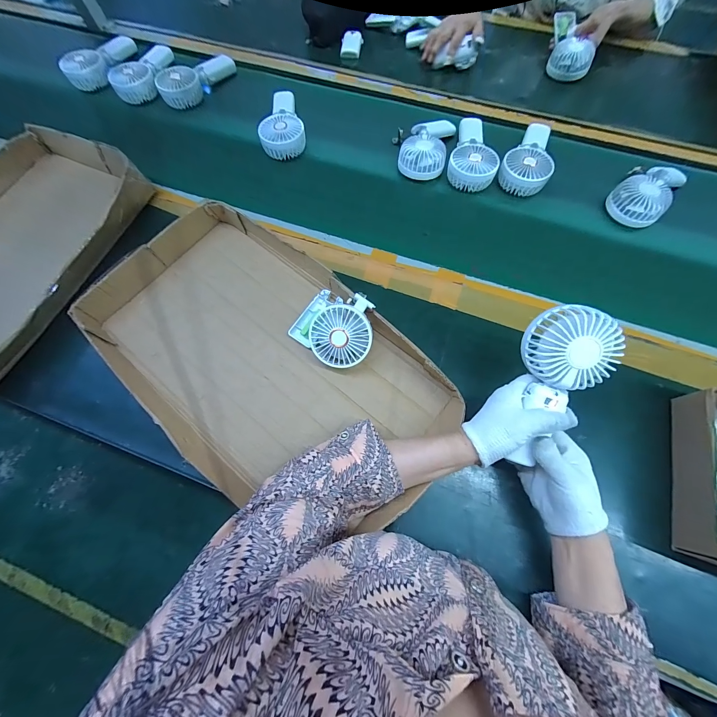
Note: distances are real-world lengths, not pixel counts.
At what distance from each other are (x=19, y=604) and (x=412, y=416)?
4.913 feet

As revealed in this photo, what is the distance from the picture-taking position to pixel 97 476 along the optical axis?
1.072 metres

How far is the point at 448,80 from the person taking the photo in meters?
0.724

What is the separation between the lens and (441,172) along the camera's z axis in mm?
589

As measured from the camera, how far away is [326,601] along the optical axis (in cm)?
21.5

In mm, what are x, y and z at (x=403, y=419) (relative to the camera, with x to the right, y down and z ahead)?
(64, 87, 438)

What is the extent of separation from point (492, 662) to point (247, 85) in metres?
1.049

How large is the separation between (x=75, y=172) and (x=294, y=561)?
92.8 cm

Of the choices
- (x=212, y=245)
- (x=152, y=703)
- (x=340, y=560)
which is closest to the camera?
(x=152, y=703)

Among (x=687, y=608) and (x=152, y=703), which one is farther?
(x=687, y=608)

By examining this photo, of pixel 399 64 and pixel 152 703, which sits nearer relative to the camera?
pixel 152 703

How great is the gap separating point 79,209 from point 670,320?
1269 millimetres

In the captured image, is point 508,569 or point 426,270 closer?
point 508,569

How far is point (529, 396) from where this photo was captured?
1.112 ft

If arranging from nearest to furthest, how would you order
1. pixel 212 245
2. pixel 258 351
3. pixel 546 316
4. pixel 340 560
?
pixel 340 560 → pixel 546 316 → pixel 258 351 → pixel 212 245

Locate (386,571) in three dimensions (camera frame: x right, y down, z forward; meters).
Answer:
(0.023, 0.177, 0.254)

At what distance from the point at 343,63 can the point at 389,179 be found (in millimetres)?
374

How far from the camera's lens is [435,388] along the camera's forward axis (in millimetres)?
448

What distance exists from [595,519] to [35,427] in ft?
5.145

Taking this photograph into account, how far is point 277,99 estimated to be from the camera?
64.8 centimetres

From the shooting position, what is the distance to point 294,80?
27.62 inches

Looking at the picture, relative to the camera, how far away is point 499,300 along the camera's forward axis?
1.607 feet

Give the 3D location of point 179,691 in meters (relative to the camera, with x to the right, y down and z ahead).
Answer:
(-0.081, 0.151, 0.139)
